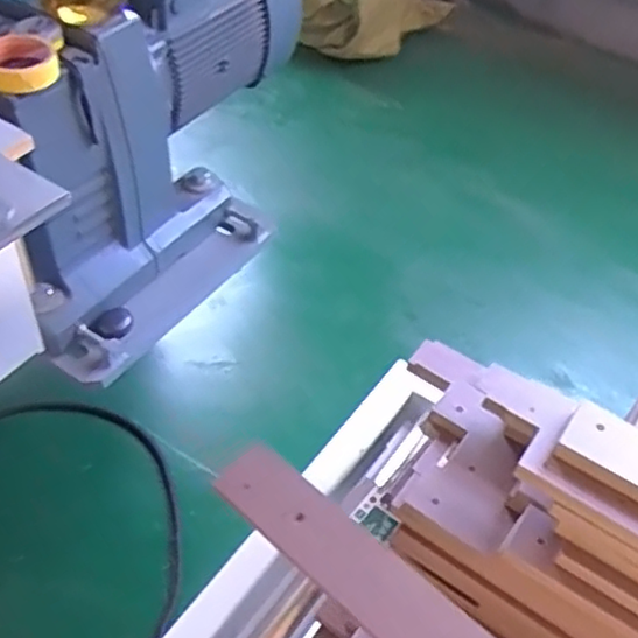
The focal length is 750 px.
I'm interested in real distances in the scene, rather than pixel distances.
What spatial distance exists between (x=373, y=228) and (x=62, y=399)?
980mm

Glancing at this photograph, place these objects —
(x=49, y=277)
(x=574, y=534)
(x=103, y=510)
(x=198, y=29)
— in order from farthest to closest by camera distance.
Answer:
(x=103, y=510), (x=198, y=29), (x=49, y=277), (x=574, y=534)

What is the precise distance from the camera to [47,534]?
1588 millimetres

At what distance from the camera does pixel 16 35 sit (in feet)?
3.129

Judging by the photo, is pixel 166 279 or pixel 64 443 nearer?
pixel 166 279

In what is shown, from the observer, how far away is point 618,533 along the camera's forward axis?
0.654m

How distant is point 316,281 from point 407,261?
0.262 metres

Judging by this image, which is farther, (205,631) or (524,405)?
(205,631)

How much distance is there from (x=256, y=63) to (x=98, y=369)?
62.4 cm

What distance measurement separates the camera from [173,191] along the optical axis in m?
1.230

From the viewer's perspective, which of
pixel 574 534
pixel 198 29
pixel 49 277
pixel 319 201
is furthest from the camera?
pixel 319 201

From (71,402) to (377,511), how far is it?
3.571 ft

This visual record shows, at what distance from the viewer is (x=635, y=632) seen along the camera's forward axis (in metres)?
0.664

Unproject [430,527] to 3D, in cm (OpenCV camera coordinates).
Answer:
(11.1, 20.8, 73.9)

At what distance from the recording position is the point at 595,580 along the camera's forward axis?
2.194 feet

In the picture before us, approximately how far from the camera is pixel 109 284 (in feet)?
3.812

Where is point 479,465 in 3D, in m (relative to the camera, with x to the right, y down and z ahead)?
(0.165, 0.152, 0.772)

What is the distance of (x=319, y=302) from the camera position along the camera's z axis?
2.156m

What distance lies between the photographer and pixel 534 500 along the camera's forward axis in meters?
0.703

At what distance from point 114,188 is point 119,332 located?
218mm

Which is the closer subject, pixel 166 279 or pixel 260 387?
pixel 166 279

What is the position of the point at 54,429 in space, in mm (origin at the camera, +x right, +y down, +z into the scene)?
(-614, 256, 1684)

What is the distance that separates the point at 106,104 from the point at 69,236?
0.674 ft
